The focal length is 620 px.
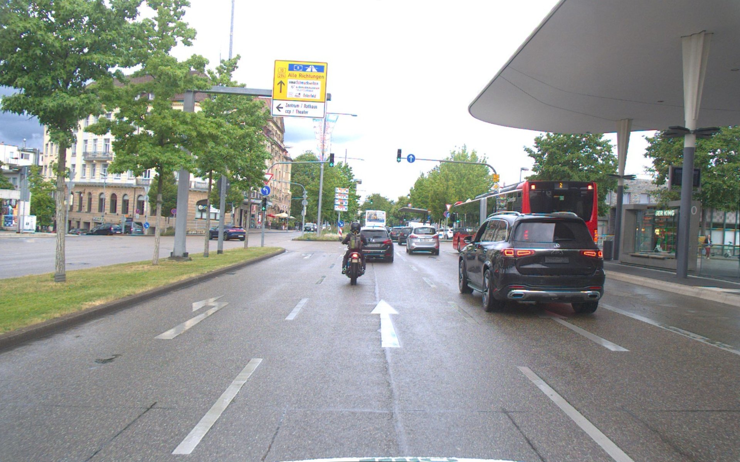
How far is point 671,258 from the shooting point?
23903mm

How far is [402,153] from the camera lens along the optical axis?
41.5 m

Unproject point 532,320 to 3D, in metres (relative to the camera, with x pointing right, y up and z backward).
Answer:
(2.69, -1.53, -10.71)

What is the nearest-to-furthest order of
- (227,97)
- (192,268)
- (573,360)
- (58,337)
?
1. (573,360)
2. (58,337)
3. (192,268)
4. (227,97)

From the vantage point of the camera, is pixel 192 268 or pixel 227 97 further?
pixel 227 97

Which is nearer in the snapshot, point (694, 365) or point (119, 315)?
point (694, 365)

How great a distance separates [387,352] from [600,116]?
2722cm

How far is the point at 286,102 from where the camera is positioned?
2166cm

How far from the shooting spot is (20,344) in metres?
7.51

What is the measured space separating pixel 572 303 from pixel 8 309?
30.1ft

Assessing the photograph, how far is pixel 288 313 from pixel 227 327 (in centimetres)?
165

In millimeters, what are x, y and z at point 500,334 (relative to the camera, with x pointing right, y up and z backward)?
(1847, -1521, -9250)

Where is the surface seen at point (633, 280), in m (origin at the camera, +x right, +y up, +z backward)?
(7.64, -1.51, -18.44)

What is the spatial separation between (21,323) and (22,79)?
720 centimetres

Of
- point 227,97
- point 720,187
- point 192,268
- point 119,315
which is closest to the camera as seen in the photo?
point 119,315

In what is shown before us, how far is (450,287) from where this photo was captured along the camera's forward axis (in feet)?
52.5

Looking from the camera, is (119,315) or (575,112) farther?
(575,112)

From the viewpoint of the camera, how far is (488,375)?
21.9ft

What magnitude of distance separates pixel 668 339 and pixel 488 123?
100 feet

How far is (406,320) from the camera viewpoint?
34.2 feet

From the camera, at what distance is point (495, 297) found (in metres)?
11.2

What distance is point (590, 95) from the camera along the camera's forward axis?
2730 centimetres

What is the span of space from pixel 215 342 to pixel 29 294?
221 inches
